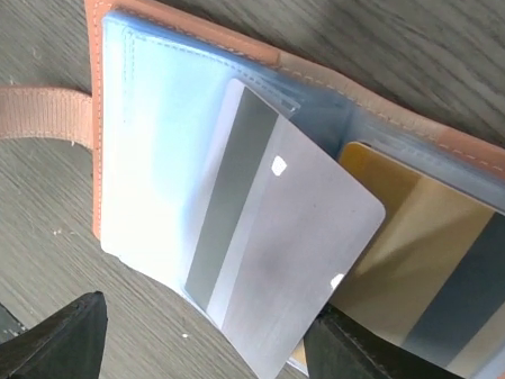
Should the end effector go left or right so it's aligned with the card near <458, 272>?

right

